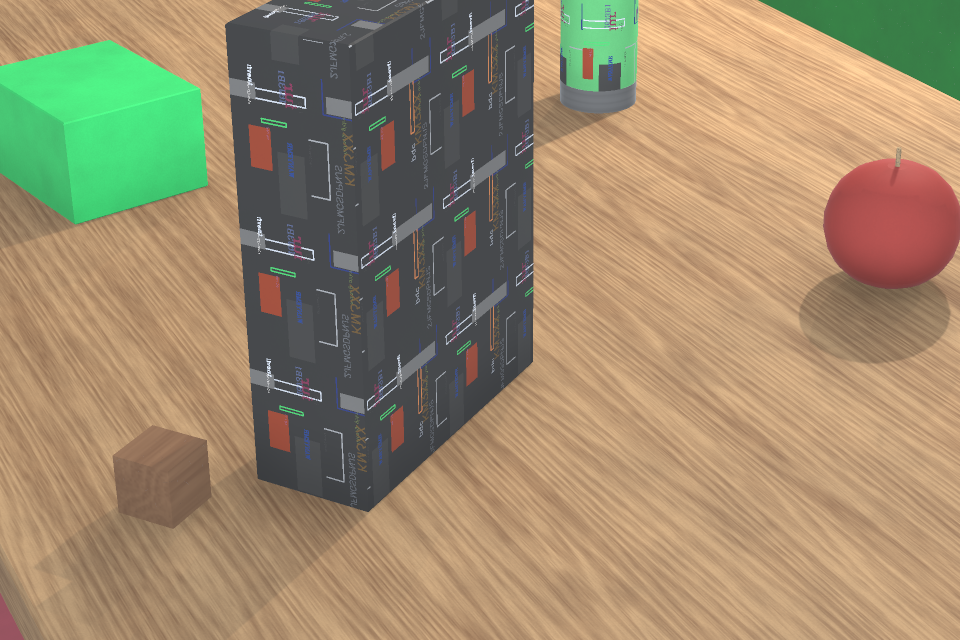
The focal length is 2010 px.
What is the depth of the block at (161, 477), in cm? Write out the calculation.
Actual size ≈ 4.6 cm
Edges: (157, 426), (166, 526)
Size in pixels = √((166 - 157)² + (526 - 426)²) = 100 px
Distance = focal length · actual size / size in pixels = 2010 · 4.6 / 100 = 92.5 cm
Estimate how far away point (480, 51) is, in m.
0.88
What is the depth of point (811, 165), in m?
1.22
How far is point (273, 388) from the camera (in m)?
0.88
